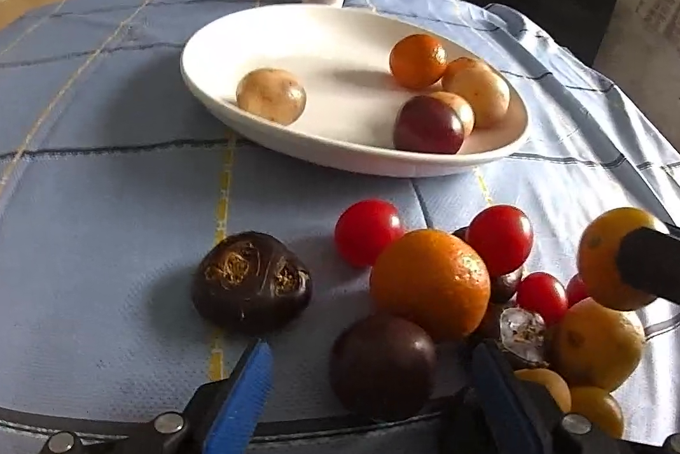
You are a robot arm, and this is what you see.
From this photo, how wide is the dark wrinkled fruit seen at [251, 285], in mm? 42 mm
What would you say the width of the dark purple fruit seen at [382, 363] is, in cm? Probably around 3.5 cm.
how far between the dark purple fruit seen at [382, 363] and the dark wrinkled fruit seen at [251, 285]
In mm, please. Roughly 57 mm in a straight line.
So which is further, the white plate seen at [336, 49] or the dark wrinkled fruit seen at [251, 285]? My answer is the white plate.
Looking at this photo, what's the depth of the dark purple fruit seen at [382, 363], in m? 0.122 m or so.
